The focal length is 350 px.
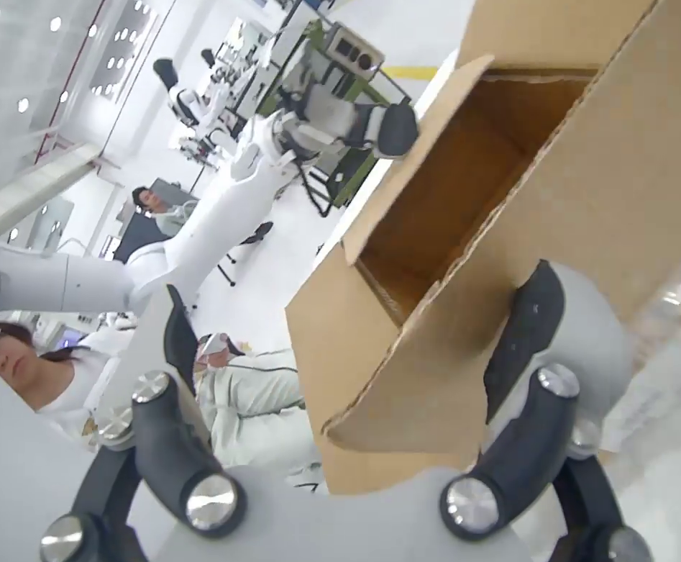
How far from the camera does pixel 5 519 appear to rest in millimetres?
284

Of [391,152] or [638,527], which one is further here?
[391,152]

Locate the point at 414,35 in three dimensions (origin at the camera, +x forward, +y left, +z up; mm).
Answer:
(2471, -549, 1879)

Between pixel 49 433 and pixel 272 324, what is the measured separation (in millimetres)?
2049

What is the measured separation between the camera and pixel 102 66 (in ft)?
17.649

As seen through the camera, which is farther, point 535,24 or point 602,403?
point 535,24

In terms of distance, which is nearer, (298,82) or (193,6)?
(298,82)

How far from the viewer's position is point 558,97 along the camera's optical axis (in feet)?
0.842

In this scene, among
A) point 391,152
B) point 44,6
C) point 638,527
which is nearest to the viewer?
point 638,527

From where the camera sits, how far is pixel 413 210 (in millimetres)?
424

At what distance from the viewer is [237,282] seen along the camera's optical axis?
134.92 inches

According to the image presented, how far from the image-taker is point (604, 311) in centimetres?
7.7

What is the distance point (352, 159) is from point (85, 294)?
174.0 cm

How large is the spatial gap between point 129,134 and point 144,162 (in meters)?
0.502

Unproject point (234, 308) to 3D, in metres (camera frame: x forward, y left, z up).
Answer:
(3.150, 0.977, -0.244)

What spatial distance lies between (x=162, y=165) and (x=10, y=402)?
6.373 m

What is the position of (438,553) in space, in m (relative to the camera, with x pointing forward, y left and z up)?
(0.053, -0.015, -0.043)

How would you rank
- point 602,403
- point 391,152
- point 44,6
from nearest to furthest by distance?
1. point 602,403
2. point 391,152
3. point 44,6

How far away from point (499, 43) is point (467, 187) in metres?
0.169

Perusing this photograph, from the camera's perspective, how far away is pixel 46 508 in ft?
1.050

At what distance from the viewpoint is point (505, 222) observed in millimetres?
97

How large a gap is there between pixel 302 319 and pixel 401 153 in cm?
22.4

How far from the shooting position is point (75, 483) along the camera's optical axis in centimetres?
36.4
